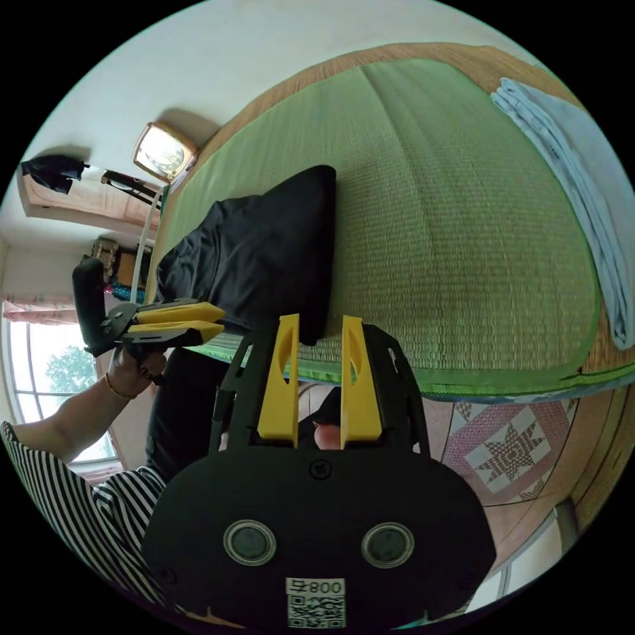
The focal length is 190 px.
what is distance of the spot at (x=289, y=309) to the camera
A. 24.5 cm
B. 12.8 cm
A.
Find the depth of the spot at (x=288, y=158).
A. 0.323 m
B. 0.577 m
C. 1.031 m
A.
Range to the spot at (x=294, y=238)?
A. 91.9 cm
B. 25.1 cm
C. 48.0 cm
B.
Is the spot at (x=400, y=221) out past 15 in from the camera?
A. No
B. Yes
A.
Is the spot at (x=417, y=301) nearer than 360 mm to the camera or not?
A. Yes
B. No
A.
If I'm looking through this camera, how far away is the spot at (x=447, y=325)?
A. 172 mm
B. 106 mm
A.
